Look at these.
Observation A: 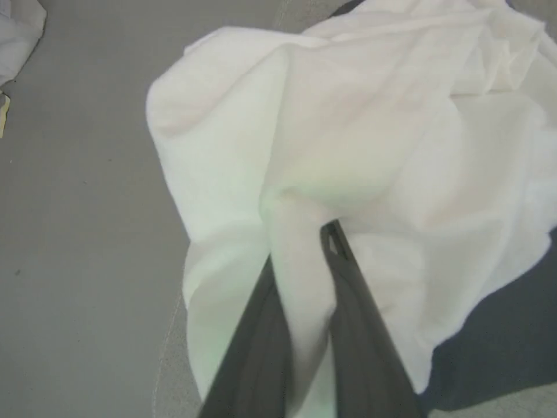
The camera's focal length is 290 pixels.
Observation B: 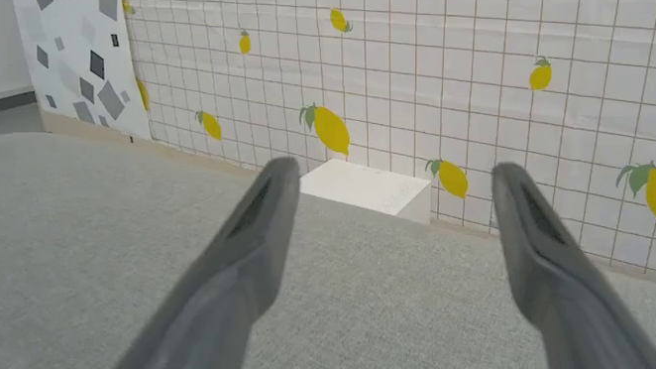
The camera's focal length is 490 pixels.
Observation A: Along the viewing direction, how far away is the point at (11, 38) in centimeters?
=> 74.9 cm
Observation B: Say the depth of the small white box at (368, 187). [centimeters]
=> 88.2 cm
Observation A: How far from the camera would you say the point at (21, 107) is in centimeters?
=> 88.9 cm
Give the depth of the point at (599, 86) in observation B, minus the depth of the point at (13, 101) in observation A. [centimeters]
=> -24.1 cm
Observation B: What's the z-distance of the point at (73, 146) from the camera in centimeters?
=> 51.4 cm
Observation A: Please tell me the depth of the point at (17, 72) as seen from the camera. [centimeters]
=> 87.6 cm
